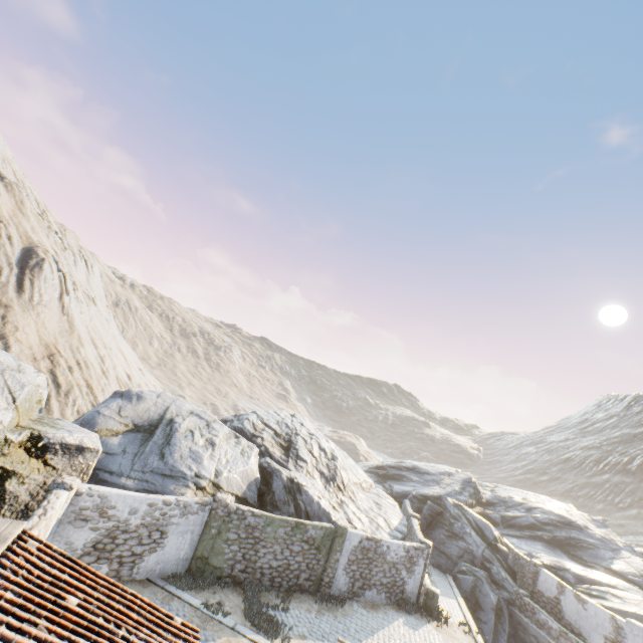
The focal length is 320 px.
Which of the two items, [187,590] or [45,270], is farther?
[45,270]

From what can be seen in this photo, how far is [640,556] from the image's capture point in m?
29.6

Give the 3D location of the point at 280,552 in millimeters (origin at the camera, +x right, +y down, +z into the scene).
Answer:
(-1900, 10769, 15016)

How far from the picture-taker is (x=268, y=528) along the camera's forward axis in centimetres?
1490

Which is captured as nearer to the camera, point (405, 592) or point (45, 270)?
point (405, 592)

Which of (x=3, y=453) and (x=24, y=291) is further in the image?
(x=24, y=291)

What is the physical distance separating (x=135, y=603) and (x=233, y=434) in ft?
46.7

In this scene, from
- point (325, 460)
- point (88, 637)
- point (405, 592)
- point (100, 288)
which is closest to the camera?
point (88, 637)

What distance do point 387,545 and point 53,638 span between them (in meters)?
16.4

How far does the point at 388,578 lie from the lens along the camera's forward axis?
56.1 feet

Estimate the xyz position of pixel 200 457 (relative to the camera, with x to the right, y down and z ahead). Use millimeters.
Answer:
(-6131, 6894, 16281)

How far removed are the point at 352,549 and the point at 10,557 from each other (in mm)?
15121

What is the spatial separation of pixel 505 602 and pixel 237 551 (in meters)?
20.6

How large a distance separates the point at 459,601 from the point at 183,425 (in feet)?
65.7

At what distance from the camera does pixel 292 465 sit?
2264 centimetres

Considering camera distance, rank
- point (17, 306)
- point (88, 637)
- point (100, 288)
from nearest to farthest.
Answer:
point (88, 637) → point (17, 306) → point (100, 288)

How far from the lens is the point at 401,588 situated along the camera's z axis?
17.4 m

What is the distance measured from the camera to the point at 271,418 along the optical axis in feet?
92.1

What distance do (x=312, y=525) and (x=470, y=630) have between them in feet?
34.4

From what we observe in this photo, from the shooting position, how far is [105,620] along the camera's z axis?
5.57m

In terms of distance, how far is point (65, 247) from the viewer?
155ft

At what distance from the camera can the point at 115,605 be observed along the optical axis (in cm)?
596

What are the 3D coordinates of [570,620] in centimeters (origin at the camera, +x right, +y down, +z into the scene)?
(1532, 1842, 1981)
